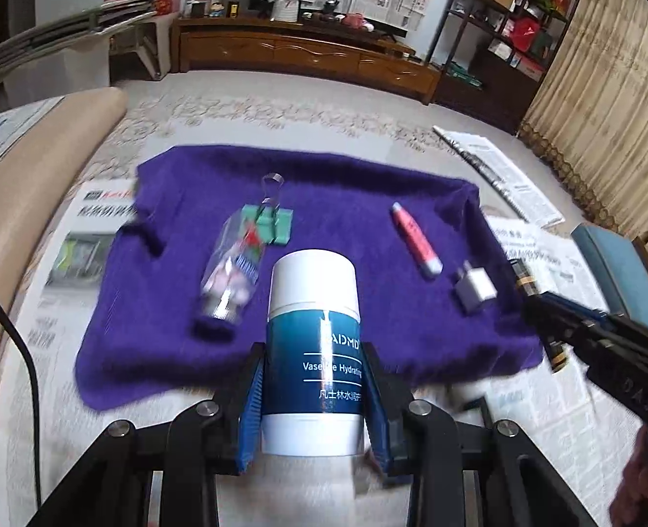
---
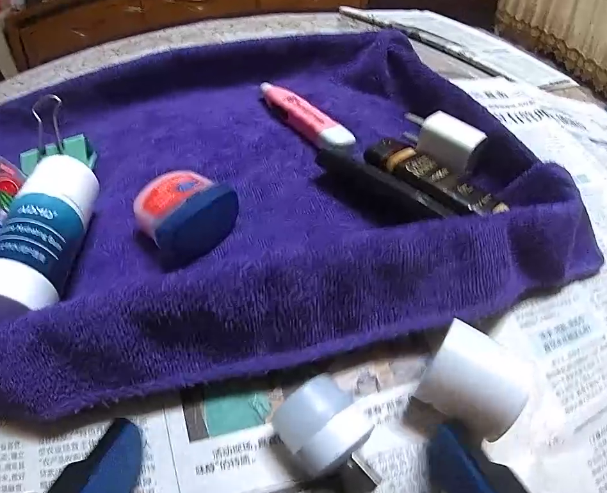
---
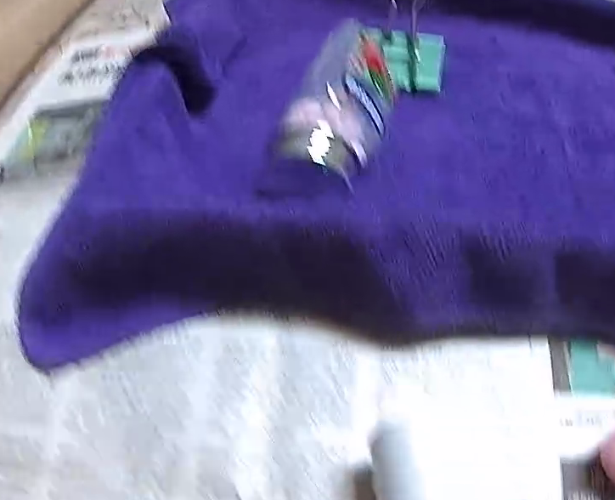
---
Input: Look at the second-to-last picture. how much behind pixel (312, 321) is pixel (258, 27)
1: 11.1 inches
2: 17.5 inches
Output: 1
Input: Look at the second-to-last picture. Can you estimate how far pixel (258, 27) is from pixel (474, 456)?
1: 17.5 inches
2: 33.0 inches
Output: 1
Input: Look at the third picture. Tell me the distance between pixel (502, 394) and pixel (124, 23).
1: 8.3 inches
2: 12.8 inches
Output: 2
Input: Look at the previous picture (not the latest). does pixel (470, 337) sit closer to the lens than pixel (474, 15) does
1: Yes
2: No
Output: 1
